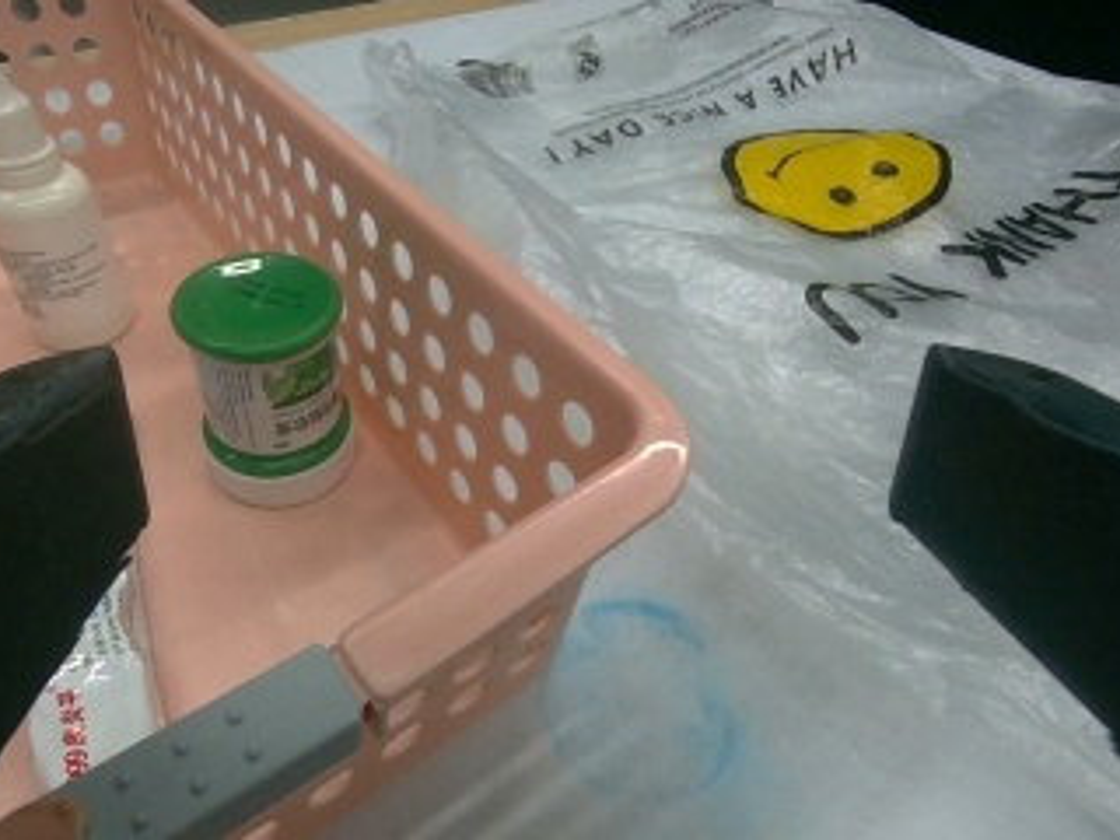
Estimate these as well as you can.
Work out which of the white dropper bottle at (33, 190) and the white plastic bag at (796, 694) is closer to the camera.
The white plastic bag is closer.
